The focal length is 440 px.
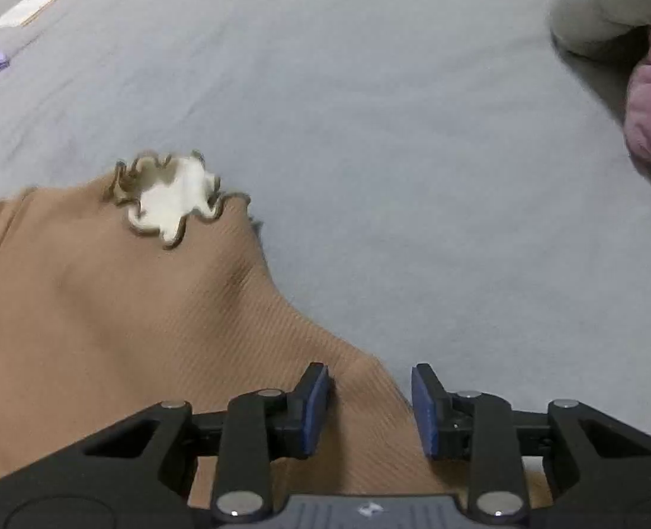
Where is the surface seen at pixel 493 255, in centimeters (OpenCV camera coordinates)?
(7.3, -0.4, 18.3)

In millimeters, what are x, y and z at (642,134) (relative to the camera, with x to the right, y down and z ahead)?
(162, -69, 178)

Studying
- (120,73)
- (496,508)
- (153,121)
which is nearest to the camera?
(496,508)

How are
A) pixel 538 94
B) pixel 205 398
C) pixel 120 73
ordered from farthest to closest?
1. pixel 120 73
2. pixel 538 94
3. pixel 205 398

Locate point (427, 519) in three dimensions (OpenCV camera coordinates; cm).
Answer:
(1.3, 3.5, 5.2)

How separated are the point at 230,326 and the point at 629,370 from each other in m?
0.16

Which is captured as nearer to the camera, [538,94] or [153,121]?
[538,94]

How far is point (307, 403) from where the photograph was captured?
0.333ft

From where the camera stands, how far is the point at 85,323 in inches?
7.49

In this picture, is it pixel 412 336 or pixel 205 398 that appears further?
pixel 412 336

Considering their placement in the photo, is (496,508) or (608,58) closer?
(496,508)

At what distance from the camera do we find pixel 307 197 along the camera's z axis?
0.22 meters

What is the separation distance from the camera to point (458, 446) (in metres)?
0.09

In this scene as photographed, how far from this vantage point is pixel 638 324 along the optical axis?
0.15m

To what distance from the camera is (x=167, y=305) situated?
175mm

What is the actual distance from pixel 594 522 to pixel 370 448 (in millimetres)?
83

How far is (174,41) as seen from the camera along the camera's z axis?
37.1 cm

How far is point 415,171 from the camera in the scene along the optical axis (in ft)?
0.72

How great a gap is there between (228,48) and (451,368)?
0.31m

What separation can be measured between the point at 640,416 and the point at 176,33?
1.555 feet

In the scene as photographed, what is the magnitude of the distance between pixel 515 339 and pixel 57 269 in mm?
234

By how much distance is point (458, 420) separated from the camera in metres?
0.09

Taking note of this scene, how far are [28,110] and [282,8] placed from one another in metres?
0.29
